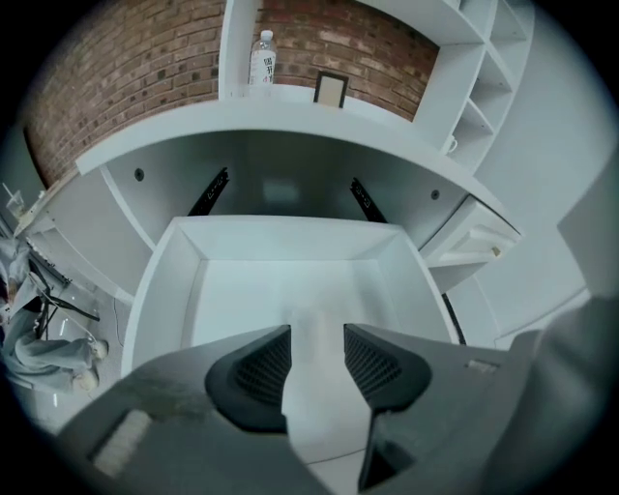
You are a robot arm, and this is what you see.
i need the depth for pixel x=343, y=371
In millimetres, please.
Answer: About 152 millimetres from the camera.
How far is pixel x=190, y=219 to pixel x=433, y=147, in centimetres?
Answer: Looks like 25.6 centimetres.
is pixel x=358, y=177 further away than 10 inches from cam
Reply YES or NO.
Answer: YES
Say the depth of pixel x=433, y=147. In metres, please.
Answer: Close to 0.070 metres.
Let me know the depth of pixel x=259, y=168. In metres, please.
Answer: The depth is 0.373 metres.
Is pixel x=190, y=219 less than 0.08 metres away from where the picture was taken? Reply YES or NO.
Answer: NO
